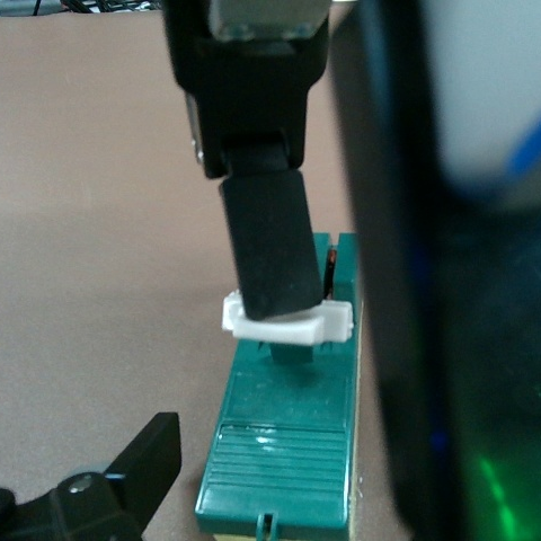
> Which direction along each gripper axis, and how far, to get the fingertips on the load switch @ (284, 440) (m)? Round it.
To get to the load switch @ (284, 440): 0.00 m left, 0.02 m up and 0.04 m back.
